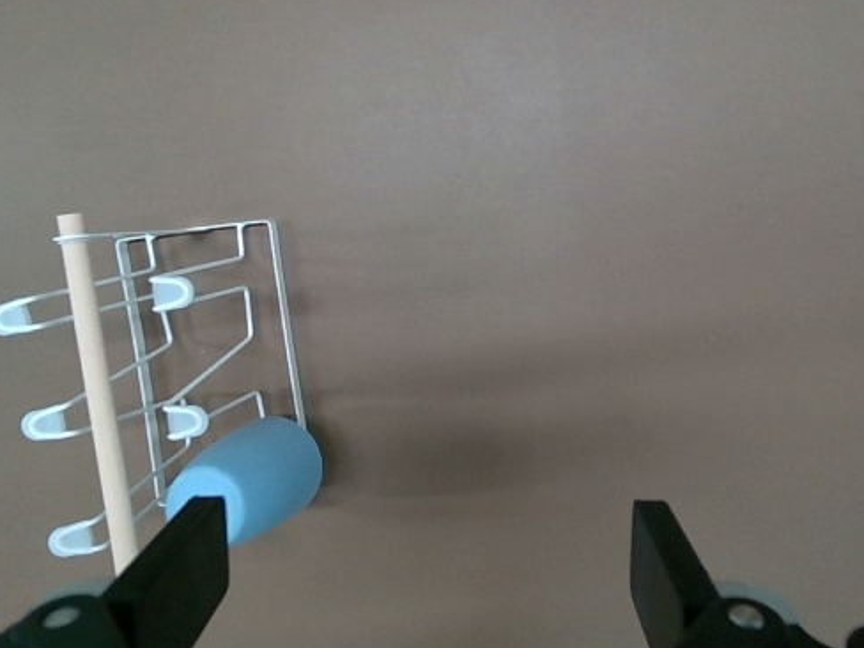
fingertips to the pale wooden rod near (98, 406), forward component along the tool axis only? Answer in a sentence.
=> In the pointing direction, the distance still to close between the jaws and the pale wooden rod near (98, 406) is 0.234 metres.
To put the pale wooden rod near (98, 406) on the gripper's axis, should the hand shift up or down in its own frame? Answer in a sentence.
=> In the end effector's frame, pointing straight at the pale wooden rod near (98, 406) requires the gripper to move down.
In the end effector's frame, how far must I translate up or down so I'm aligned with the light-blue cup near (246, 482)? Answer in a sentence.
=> The up/down move of the end effector in its own frame that lines it up with the light-blue cup near (246, 482) is 0.106 metres down.
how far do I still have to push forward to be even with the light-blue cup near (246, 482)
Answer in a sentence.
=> Along the gripper's pointing direction, the light-blue cup near (246, 482) lies ahead of the fingertips by 0.258 metres.
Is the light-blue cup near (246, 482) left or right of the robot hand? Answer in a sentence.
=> Aligning the TCP with the light-blue cup near (246, 482) requires a shift to the left.
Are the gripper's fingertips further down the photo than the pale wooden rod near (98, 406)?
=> Yes.
